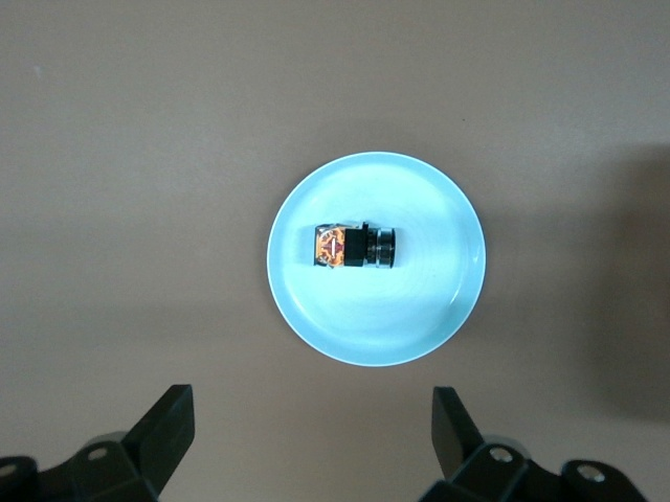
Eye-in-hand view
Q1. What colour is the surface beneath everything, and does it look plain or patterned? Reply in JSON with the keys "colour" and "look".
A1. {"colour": "greyish beige", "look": "plain"}

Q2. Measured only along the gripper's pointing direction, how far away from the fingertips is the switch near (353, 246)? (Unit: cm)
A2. 17.6

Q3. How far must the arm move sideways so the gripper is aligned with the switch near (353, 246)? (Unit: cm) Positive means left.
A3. -2.2

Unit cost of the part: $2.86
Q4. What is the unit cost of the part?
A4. The unit cost of the part is $2.86.

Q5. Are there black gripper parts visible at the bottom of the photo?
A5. Yes, black gripper parts show at the bottom left and bottom right.

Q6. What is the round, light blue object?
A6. It is a plate.

